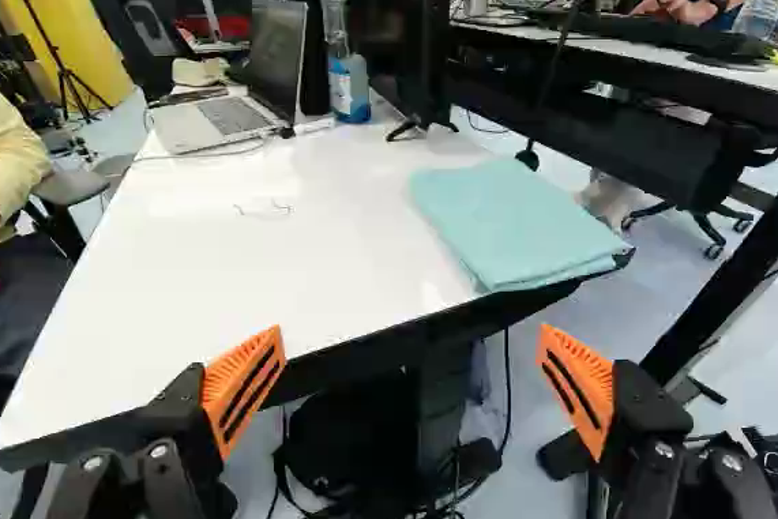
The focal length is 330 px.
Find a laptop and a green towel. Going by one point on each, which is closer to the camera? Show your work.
Laptop: pixel (217, 121), depth ≈ 66.5 cm
Green towel: pixel (517, 230), depth ≈ 36.9 cm
Depths: 36.9 < 66.5
Answer: green towel
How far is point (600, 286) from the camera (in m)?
1.406
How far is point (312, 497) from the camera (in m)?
0.836
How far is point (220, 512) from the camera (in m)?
0.779
